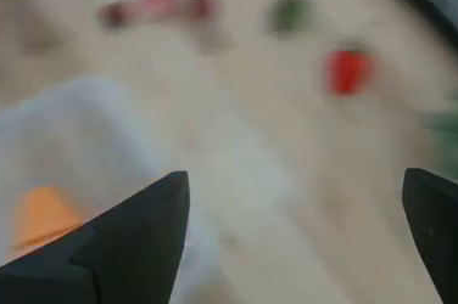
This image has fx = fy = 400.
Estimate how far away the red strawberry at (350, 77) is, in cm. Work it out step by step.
Actual span ~ 4.6 cm
Opposite edges: (350, 46), (350, 95)
Span in the image = 95 - 46 = 49 px
Distance from the camera = focal length * actual span / span in the image = 400 * 4.6 / 49 = 37.6 cm
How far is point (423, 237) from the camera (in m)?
0.10
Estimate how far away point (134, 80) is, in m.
0.36
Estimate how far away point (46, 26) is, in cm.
37.1
